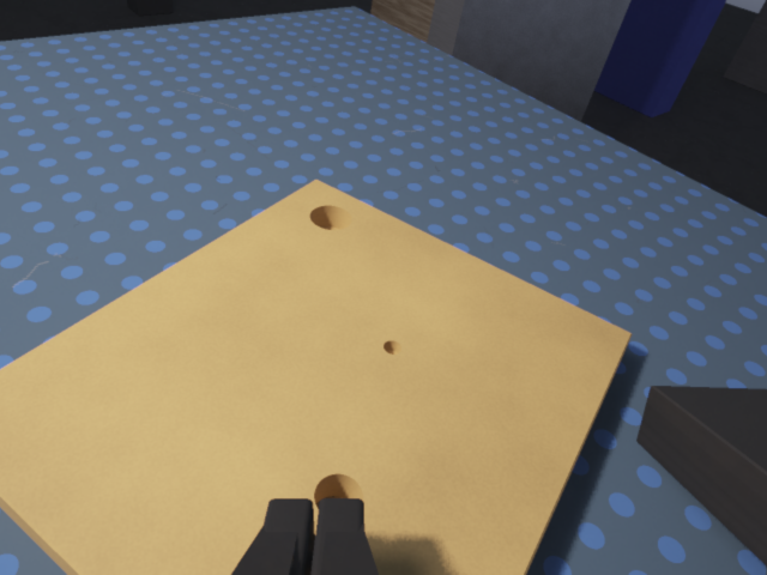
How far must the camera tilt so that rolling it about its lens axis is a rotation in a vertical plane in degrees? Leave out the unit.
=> 41
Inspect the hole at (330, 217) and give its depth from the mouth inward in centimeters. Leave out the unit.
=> 1.0
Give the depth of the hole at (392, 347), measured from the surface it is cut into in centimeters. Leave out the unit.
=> 0.4
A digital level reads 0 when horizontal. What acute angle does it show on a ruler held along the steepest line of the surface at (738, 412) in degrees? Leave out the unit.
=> 25
